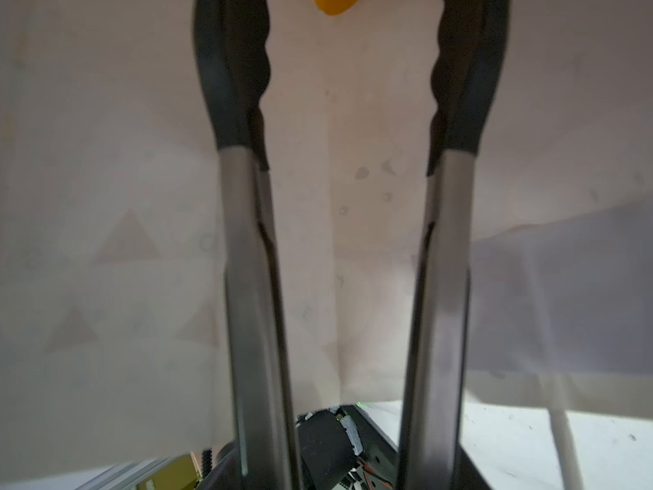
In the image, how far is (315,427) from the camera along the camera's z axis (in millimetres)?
284

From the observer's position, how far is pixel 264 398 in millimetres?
60

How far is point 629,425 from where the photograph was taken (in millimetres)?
120

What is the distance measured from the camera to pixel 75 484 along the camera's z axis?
1.640ft

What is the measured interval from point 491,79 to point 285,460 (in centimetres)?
8.5

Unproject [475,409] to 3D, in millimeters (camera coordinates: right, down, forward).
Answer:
(97, 99, 184)

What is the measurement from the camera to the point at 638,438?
11.9cm

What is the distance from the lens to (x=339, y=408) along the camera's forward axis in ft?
0.985

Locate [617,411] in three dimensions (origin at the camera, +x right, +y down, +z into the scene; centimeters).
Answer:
(13.0, 6.9, 12.3)

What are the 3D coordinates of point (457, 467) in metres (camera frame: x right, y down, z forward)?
(0.026, 0.040, 0.056)

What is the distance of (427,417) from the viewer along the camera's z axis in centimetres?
5.6

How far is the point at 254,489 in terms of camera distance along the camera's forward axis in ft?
0.193

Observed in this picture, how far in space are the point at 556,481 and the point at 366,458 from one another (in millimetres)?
192

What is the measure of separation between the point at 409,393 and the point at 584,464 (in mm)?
157

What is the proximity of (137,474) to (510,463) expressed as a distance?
625 millimetres

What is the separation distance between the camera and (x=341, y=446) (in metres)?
0.283
